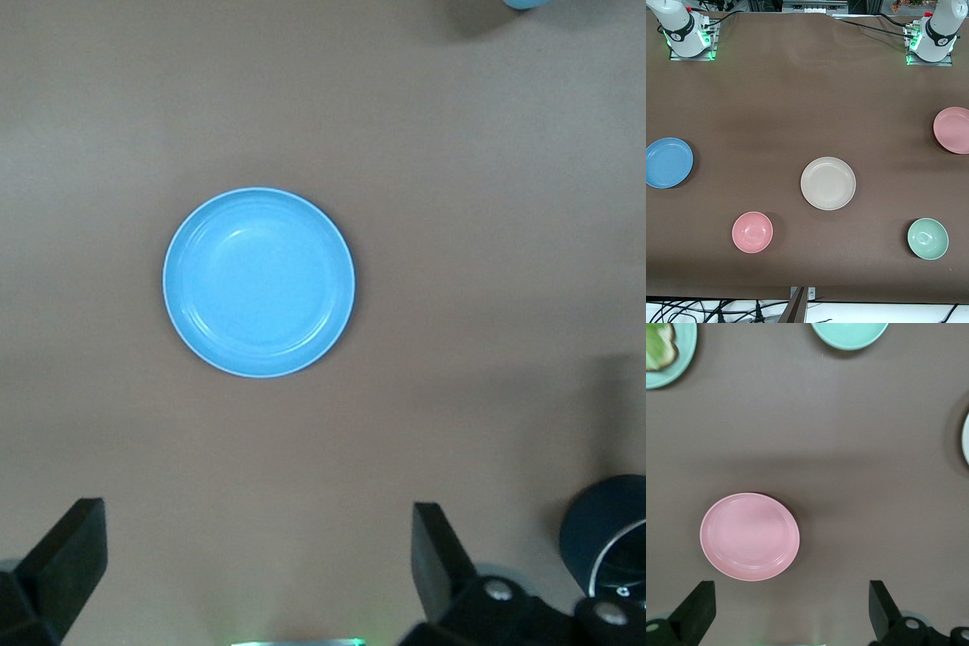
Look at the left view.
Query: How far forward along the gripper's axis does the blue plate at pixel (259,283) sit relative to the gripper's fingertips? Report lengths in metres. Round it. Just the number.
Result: 0.40
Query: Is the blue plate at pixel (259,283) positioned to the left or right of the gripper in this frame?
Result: left
